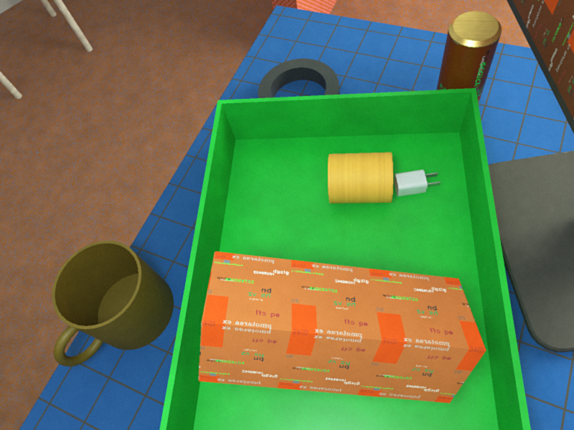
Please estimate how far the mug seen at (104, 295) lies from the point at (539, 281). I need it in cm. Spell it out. forty-eight centimetres
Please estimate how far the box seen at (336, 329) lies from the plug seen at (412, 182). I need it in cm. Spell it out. twenty-six centimetres
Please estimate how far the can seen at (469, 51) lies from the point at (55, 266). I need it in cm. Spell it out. one hundred fifty-seven centimetres
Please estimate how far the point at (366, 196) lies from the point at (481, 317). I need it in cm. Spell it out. seventeen centimetres
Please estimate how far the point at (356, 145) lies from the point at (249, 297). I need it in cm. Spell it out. thirty-two centimetres
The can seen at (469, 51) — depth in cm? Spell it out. forty-nine centimetres
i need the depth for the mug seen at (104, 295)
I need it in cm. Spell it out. fifty-five centimetres
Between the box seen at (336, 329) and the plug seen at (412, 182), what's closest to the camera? the box
